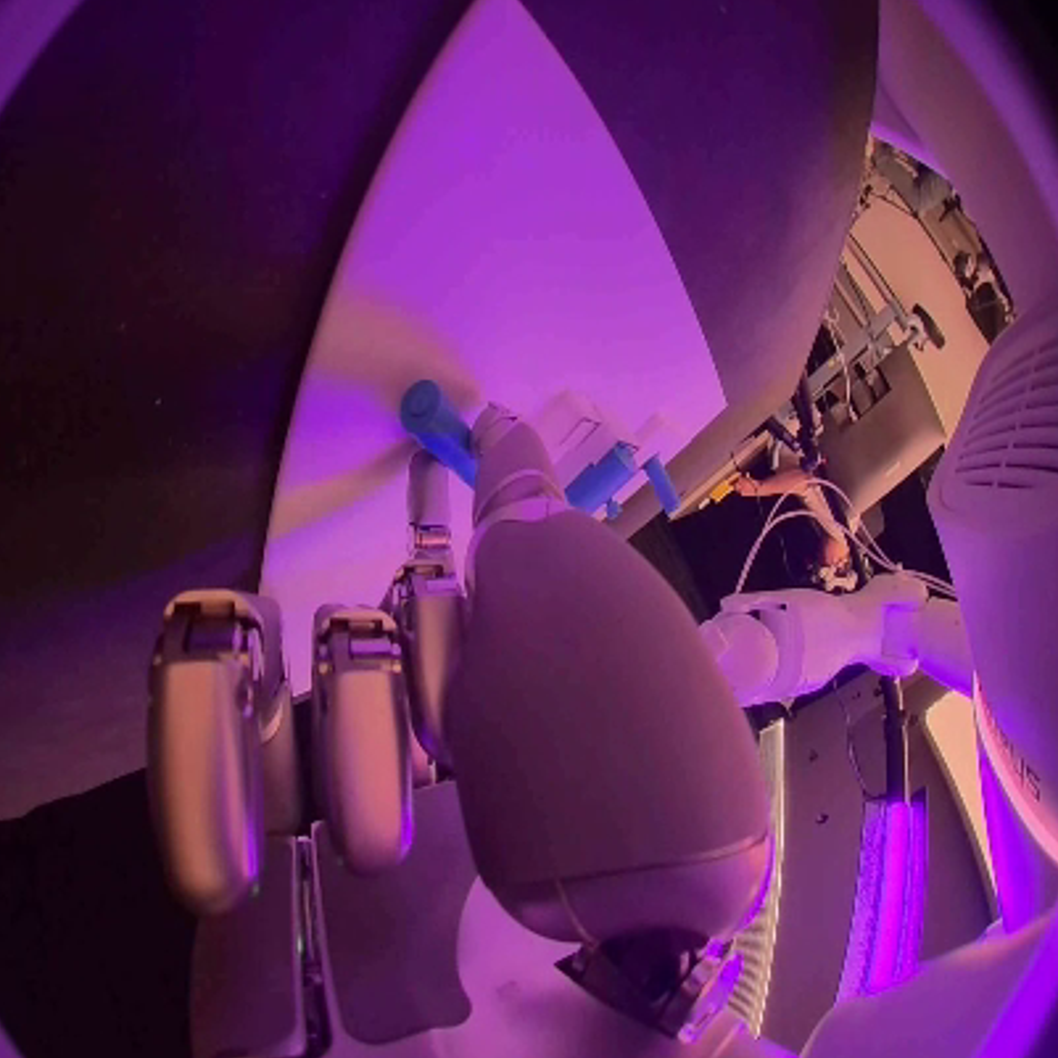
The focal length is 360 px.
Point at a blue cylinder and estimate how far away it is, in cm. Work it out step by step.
Pixel: (423, 410)
Edge pixels: (425, 447), (463, 419)
Apparent size = √((463 − 425)² + (447 − 419)²) = 47 px
Physical size ≈ 1.4 cm
Distance from the camera = focal length × physical size ÷ apparent size = 360 × 1.4 ÷ 47 = 10.7 cm
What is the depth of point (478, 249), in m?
0.074
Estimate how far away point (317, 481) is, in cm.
10.9
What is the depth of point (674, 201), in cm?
8.3
